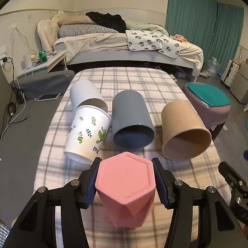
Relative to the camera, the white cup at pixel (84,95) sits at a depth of 8.1 in.
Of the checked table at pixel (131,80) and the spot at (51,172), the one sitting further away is the checked table at pixel (131,80).
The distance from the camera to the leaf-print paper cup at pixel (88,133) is 6.4 in.
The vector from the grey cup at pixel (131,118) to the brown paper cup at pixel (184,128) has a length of 3.1 in.
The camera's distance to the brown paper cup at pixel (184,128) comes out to 5.8 in.
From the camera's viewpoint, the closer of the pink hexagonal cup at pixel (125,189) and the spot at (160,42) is the pink hexagonal cup at pixel (125,189).
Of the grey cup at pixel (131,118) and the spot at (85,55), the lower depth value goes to the grey cup at pixel (131,118).
